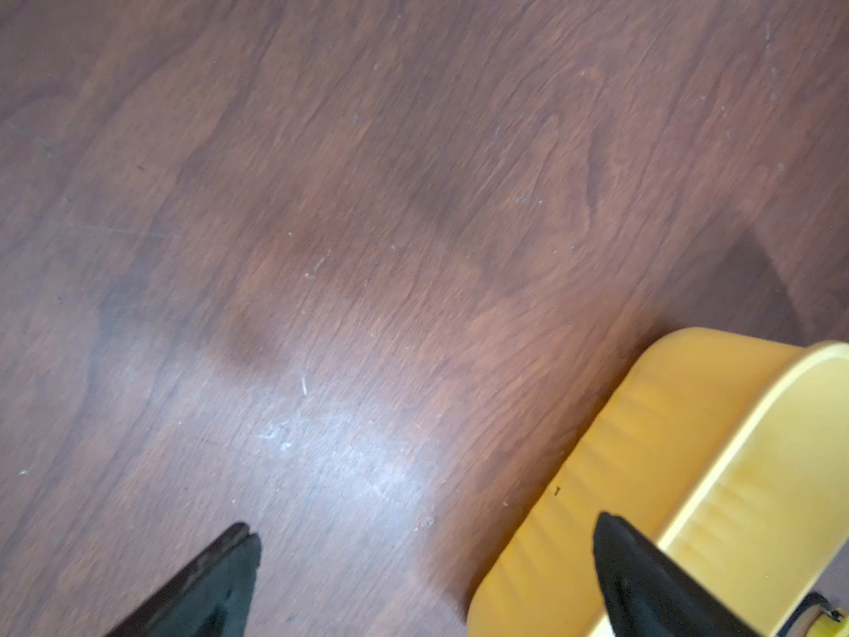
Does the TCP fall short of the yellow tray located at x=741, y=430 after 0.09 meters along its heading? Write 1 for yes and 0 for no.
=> 0
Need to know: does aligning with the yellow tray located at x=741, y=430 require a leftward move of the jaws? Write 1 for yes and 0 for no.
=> 0
